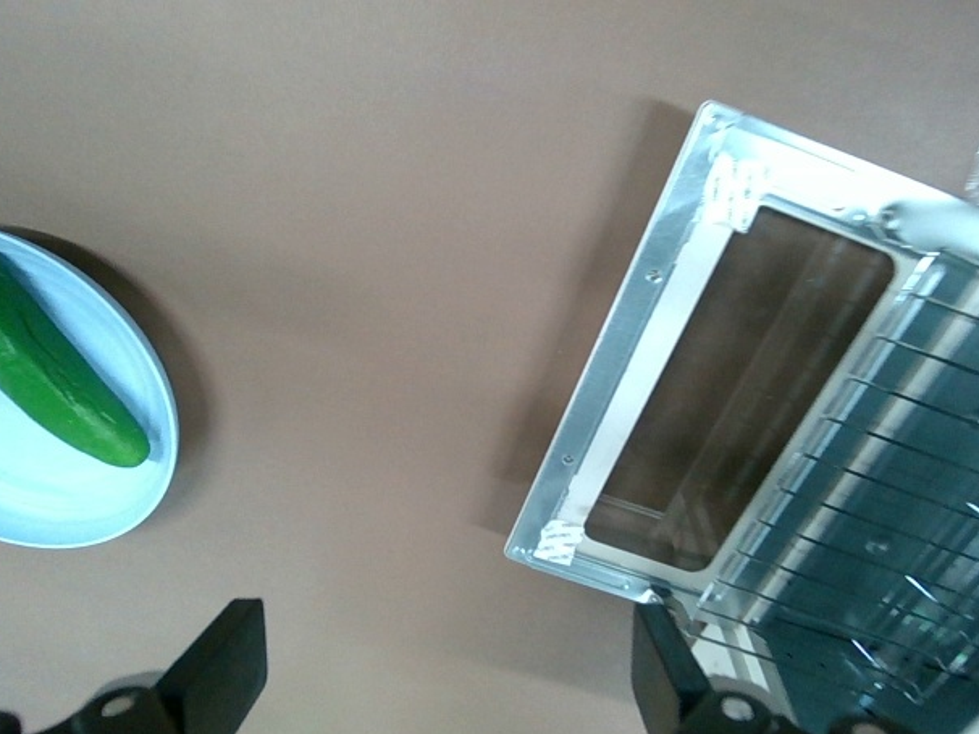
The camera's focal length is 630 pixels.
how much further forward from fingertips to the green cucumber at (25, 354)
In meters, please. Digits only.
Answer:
0.203
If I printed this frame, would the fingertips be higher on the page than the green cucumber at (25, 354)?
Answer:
no
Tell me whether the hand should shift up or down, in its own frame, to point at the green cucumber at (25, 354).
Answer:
up
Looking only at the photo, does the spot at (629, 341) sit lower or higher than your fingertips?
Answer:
higher
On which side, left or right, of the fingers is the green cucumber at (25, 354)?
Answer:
left
